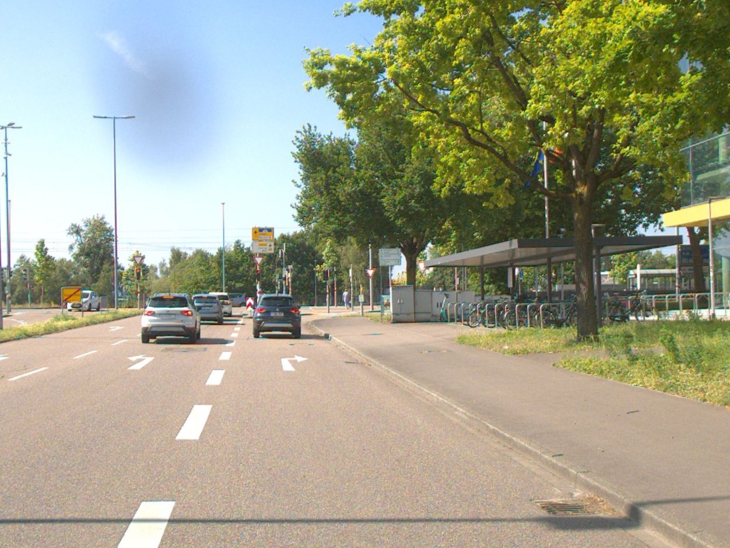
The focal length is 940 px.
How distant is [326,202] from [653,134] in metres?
32.6

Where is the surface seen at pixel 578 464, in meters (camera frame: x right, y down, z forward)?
(1.86, 1.58, 8.26)

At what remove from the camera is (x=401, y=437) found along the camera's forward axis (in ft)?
34.4

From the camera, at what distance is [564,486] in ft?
26.0

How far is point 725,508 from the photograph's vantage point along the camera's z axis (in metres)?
6.46

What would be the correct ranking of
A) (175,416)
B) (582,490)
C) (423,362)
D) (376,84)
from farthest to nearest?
(376,84) > (423,362) > (175,416) > (582,490)

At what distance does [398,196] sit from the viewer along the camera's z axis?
42.2 meters

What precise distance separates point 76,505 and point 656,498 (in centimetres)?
423

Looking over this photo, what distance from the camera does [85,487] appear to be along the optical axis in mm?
7495

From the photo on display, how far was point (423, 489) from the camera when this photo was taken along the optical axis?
25.0 feet

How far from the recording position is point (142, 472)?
814 centimetres

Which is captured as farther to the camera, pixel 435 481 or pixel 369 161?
pixel 369 161

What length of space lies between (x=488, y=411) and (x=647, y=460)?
145 inches

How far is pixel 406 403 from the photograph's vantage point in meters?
13.7

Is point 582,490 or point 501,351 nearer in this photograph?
point 582,490

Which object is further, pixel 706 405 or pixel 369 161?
pixel 369 161

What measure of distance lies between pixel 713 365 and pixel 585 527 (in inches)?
372

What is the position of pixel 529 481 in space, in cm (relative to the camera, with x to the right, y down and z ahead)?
(141, 169, 808)

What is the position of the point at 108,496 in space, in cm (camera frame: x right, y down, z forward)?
(-197, 164, 717)

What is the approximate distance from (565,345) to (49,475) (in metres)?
15.3

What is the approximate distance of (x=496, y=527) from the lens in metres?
6.39

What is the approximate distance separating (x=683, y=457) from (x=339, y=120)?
583 inches

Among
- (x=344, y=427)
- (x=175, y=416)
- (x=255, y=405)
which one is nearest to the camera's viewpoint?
(x=344, y=427)
